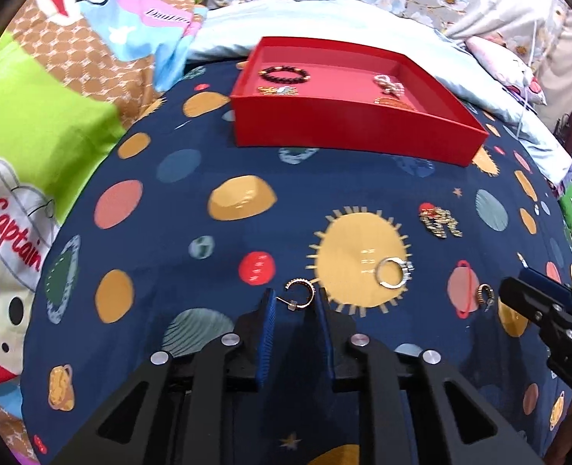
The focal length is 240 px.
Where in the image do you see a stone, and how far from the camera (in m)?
[393,272], 0.136 m

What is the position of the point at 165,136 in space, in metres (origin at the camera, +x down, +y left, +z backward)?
(-0.096, 0.122, -0.202)

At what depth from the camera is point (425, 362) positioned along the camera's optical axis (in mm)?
58

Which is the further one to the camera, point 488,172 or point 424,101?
point 424,101

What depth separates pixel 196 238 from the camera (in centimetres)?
14.3

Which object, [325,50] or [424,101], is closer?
[424,101]

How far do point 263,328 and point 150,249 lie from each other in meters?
0.097

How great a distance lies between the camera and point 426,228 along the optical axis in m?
0.154

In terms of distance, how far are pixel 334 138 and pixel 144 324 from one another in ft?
0.627

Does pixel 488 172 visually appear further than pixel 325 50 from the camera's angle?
No

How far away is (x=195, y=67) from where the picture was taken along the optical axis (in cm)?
31.9

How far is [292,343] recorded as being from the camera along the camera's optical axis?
114 millimetres

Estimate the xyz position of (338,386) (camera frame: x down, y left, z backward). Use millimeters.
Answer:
(49, -16, -63)

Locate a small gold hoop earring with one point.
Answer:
[300,296]

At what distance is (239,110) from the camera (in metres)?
0.158

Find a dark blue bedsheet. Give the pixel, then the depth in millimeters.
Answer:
[171, 221], 149 millimeters

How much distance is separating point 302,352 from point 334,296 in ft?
0.120

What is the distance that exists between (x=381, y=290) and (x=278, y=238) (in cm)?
7.0

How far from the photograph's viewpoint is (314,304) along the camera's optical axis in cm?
12.4

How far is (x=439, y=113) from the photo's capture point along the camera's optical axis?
22.5 cm
